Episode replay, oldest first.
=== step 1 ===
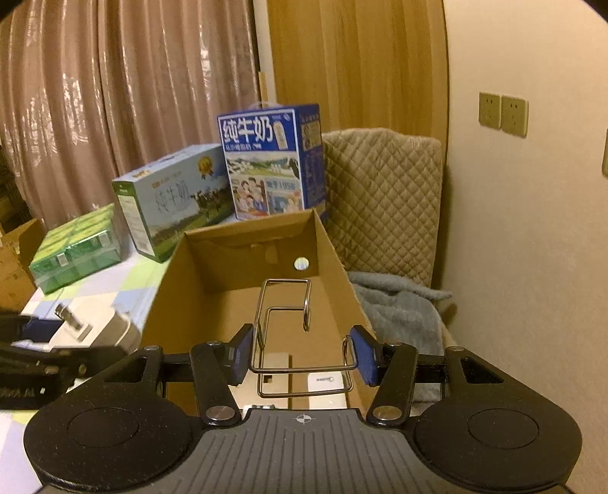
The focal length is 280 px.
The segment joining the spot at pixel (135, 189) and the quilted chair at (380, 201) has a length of 590 mm.
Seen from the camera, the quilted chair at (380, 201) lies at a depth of 723 mm.
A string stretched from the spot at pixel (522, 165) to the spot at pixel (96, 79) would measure 1848 mm.
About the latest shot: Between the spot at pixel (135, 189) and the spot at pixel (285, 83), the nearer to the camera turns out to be the spot at pixel (135, 189).
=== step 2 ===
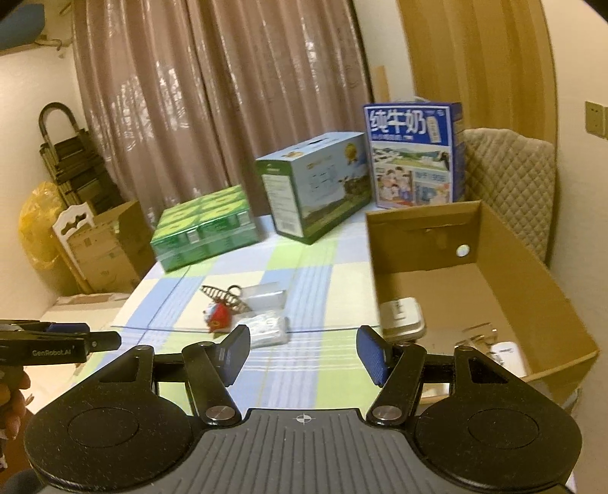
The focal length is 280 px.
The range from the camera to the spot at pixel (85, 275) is 1173 mm.
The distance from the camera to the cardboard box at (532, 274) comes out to 267 mm.
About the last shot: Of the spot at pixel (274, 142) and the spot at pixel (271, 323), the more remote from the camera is the spot at pixel (274, 142).
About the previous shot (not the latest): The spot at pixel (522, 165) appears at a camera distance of 466 mm.
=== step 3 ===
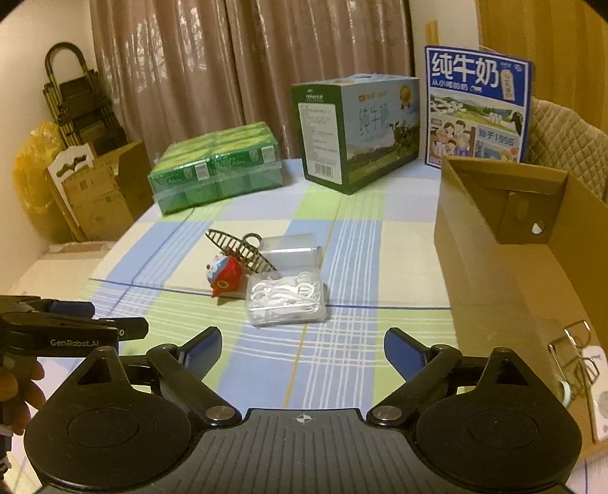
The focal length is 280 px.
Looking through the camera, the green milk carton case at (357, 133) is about 441 mm away.
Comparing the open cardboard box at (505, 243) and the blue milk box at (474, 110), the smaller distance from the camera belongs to the open cardboard box.
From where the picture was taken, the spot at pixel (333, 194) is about 505 mm away.
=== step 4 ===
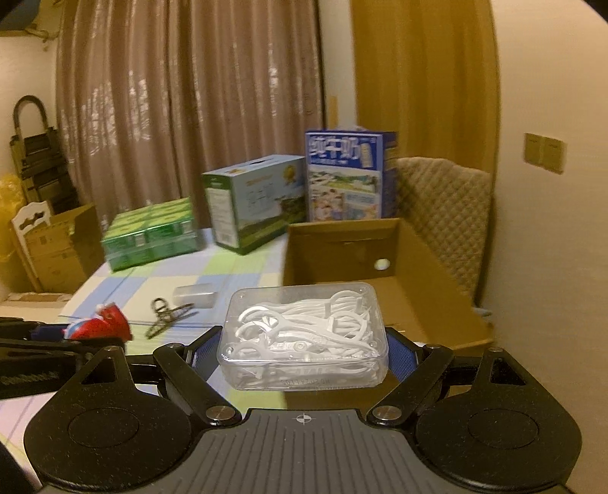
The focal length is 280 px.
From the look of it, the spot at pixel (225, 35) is 1164 mm from the camera.
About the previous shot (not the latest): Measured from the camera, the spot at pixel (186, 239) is 450 mm away.
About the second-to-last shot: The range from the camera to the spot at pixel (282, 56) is 1124 mm.
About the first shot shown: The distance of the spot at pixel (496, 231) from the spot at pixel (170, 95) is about 1519 mm.
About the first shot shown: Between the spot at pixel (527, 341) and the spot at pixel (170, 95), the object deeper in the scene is the spot at pixel (170, 95).
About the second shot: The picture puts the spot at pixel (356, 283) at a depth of 505 mm.
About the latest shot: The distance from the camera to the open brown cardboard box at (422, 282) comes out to 414 mm.
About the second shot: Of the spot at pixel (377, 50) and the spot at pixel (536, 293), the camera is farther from the spot at pixel (377, 50).
